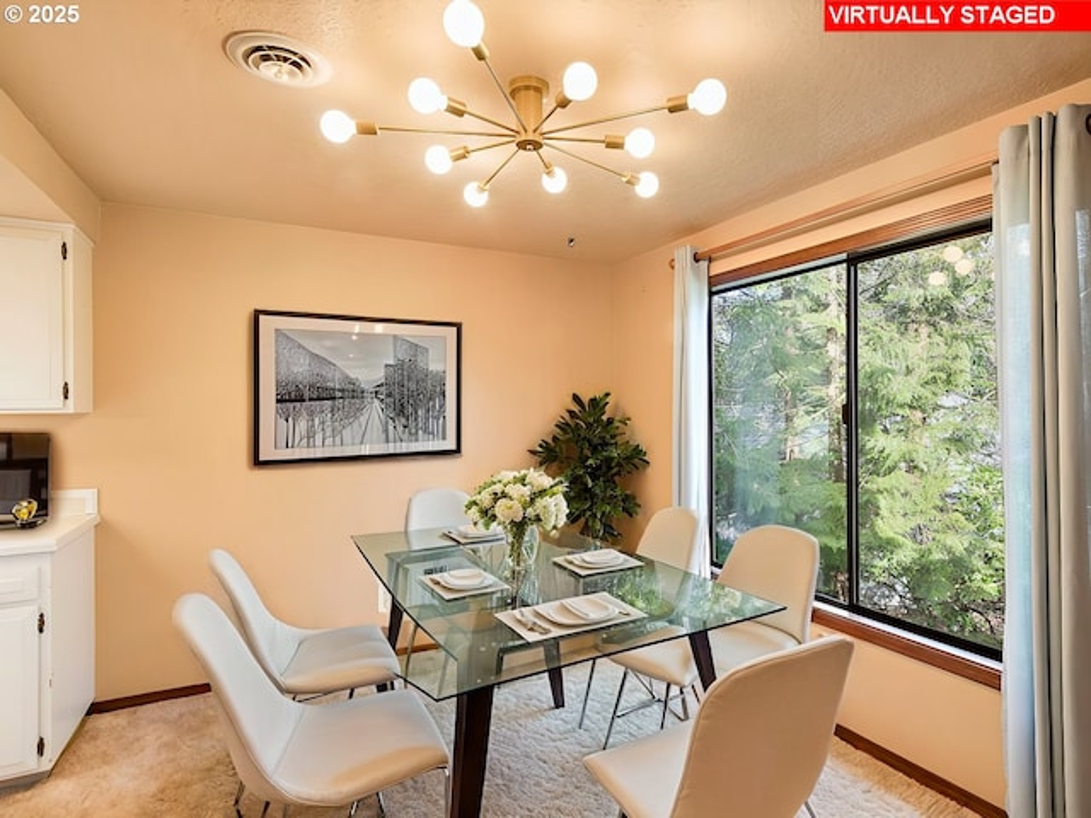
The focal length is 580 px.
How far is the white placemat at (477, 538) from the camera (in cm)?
297.7
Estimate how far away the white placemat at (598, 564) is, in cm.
251.8
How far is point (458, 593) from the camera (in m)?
2.19
